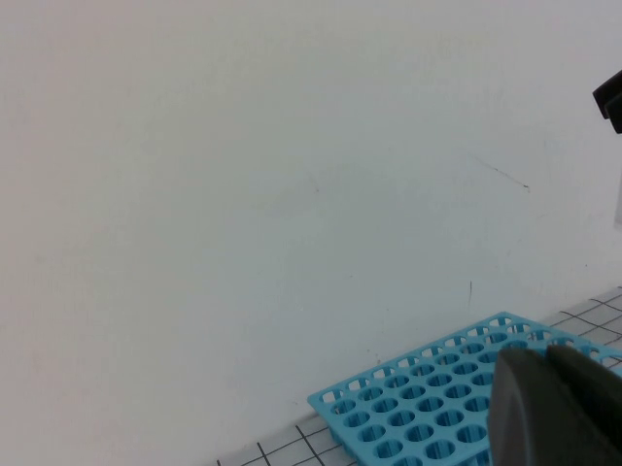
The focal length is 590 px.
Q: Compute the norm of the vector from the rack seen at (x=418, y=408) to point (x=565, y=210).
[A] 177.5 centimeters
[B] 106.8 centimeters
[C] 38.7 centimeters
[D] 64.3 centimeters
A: C
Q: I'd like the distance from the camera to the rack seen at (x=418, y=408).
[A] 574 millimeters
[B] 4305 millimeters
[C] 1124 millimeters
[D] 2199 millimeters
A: A
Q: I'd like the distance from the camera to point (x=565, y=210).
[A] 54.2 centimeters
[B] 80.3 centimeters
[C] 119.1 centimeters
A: B
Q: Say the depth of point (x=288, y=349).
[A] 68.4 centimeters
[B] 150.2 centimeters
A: A
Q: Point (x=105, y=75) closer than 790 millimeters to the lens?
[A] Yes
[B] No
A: A
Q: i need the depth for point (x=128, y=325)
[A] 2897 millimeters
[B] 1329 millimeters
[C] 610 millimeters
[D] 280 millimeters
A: C
